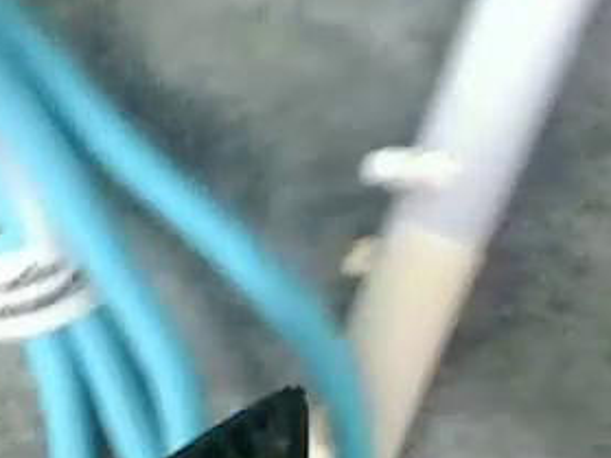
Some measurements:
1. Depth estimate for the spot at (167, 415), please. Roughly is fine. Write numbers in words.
Five inches
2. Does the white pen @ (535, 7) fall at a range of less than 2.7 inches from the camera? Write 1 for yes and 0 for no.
0
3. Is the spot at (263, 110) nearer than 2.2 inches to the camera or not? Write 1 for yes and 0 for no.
0
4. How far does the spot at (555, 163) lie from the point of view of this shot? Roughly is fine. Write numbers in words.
Five inches
